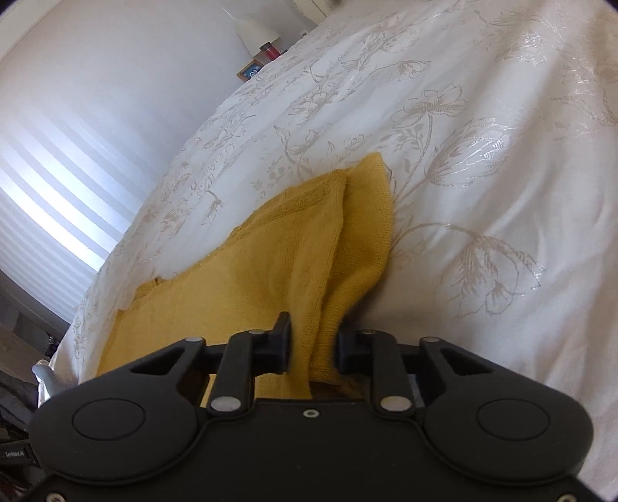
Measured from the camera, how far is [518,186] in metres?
0.107

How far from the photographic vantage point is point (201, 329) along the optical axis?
0.616ft

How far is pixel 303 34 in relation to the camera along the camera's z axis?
4.081 ft

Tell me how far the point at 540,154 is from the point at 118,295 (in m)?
0.622

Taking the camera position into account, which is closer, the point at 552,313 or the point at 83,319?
the point at 552,313

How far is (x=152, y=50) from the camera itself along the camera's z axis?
111.0 cm

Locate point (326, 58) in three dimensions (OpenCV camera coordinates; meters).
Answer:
(0.023, -0.303, 0.375)

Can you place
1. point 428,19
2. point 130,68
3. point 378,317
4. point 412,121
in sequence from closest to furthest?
point 378,317 < point 412,121 < point 428,19 < point 130,68

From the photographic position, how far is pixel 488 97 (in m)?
0.144

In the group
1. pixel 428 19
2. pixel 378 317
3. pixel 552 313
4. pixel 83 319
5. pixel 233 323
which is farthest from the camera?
pixel 83 319

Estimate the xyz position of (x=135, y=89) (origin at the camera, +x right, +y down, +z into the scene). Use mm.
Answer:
(-938, -870, 1130)

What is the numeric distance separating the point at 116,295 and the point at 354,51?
1.986 ft

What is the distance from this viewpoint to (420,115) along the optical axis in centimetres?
18.6

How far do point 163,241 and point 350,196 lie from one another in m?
0.366

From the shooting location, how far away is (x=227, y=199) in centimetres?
32.9

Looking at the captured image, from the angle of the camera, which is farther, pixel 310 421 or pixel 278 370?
pixel 278 370

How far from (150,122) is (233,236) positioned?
1425 millimetres

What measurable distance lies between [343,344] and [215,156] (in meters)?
0.497

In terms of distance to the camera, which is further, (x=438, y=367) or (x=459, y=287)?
(x=459, y=287)

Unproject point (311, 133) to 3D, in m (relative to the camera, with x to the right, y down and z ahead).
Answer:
(0.000, -0.124, 0.282)

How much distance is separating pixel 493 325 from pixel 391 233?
7.3 cm

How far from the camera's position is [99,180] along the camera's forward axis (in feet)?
3.743

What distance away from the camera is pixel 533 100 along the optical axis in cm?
12.1
